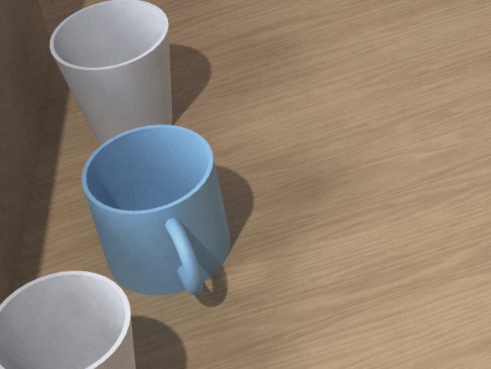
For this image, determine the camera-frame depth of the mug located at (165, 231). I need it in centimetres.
Around 75.2cm.
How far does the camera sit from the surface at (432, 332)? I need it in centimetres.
It's roughly 73.3cm from the lens.
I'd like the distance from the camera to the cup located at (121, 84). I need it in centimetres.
The depth is 85.6cm.
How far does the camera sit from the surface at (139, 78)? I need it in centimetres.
85.8cm, roughly.
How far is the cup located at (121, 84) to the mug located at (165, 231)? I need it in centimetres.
Estimated: 15.2cm.
